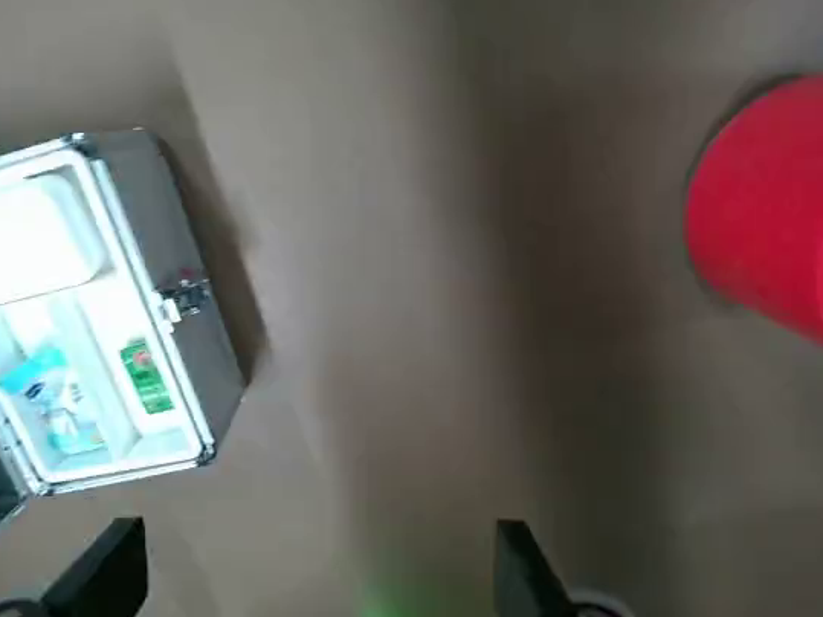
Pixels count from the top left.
[request] Along the gripper's pointing direction, how far is the fingertip plane from the can at pixel column 773, row 245?
(1) 15 centimeters
(2) 24 centimeters
[reply] (2) 24 centimeters
[request] Give me the in-plane correction for aiming the gripper at the can at pixel column 773, row 245.
(1) 27 centimeters to the right; 8 centimeters up
(2) 27 centimeters to the right; 8 centimeters down
(3) 27 centimeters to the left; 8 centimeters up
(4) 27 centimeters to the left; 8 centimeters down
[reply] (1) 27 centimeters to the right; 8 centimeters up
